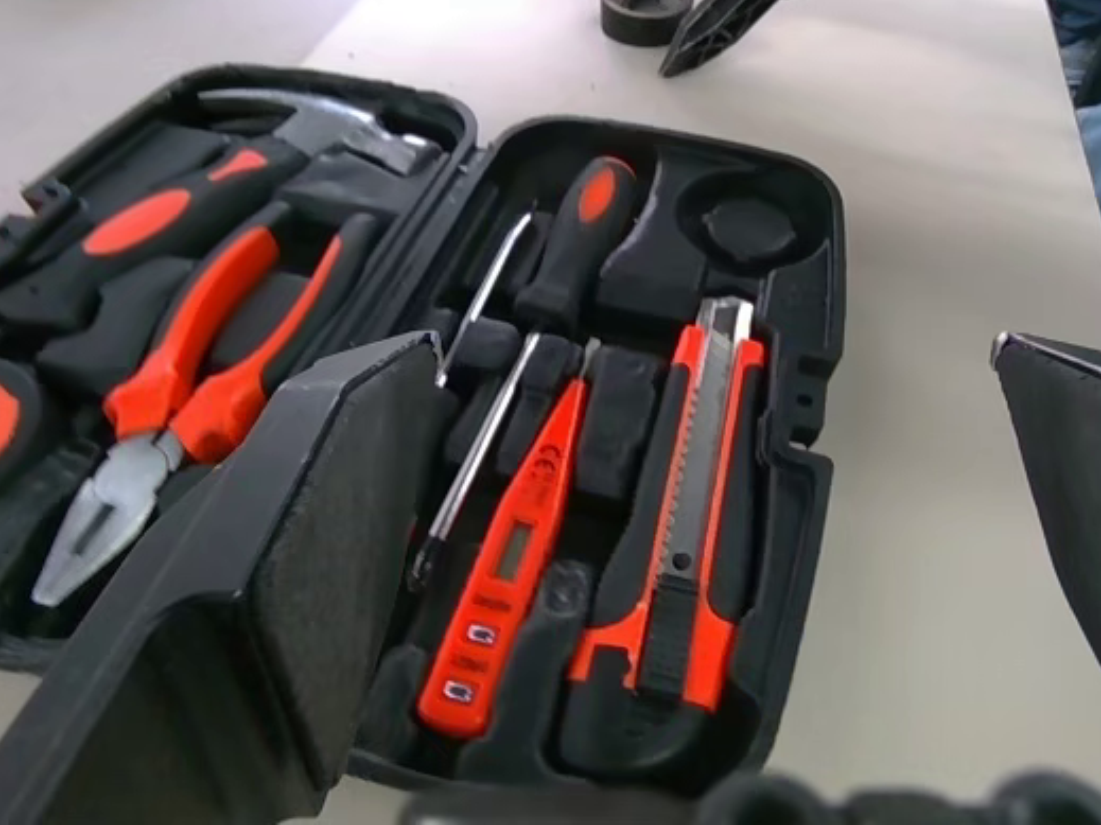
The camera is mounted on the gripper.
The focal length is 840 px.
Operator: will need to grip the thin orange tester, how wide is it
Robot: Around 0.7 inches across.
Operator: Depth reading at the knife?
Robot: It's about 8.9 inches away.
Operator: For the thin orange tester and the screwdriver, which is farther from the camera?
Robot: Probably the screwdriver.
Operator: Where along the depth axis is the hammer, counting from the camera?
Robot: Looks like 13.3 inches.
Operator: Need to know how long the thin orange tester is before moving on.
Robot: It's about 4.1 inches long.
